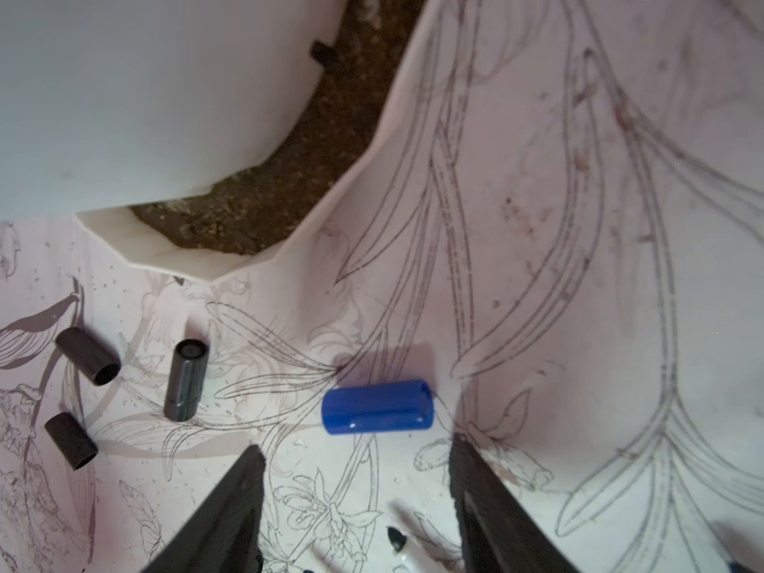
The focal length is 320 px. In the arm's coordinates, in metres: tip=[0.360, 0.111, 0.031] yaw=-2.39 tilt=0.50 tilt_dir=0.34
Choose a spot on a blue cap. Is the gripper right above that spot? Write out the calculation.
Blue cap: at (376, 406)
Where the gripper would land: (367, 439)
Gap right in the image ≈ 0.002 m
Gap up in the image ≈ 0.011 m
Image right, in the arm's axes = (cos(yaw), sin(yaw)) = (cos(-2.39), sin(-2.39)) = (-0.731, -0.683)
Image up, in the arm's axes = (-sin(yaw), cos(yaw)) = (0.683, -0.731)
Move = gap right * image right + gap up * image up = 0.002 * (-0.731, -0.683) + 0.011 * (0.683, -0.731) = (0.006, -0.009) m
New position = tip + move = (0.360, 0.111) + (0.006, -0.009) = (0.366, 0.102) m
Distance to move = sqrt(0.006^2 + (-0.009)^2) = 0.011 m
Lined up (within 0.02 m)? 0.011 < 0.02, so yes
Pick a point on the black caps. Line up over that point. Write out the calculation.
Black caps: at (89, 356)
Where the gripper would land: (367, 439)
Gap right in the image ≈ -0.155 m
Gap up in the image ≈ -0.006 m, ignoring height (the point only appears above the landing spot because of the viewpoint)
Image right, in the arm's axes = (cos(yaw), sin(yaw)) = (cos(-2.39), sin(-2.39)) = (-0.731, -0.683)
Image up, in the arm's axes = (-sin(yaw), cos(yaw)) = (0.683, -0.731)
Move = gap right * image right + gap up * image up = -0.155 * (-0.731, -0.683) + (-0.006) * (0.683, -0.731) = (0.109, 0.110) m
New position = tip + move = (0.360, 0.111) + (0.109, 0.110) = (0.469, 0.221) m
Distance to move = sqrt(0.109^2 + 0.110^2) = 0.155 m
Lined up before moving (within 0.02 m)? 0.155 >= 0.02, so no
